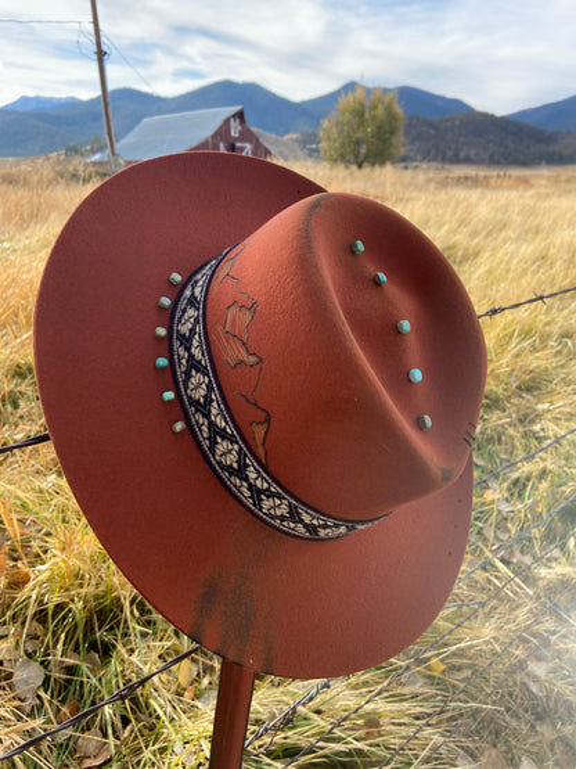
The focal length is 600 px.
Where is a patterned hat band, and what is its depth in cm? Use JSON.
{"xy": [226, 430], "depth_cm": 36.0}
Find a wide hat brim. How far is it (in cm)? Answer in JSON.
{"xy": [172, 473], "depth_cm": 37.4}
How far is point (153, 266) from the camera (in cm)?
41.4
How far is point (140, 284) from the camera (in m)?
0.404
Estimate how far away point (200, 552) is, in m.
0.370
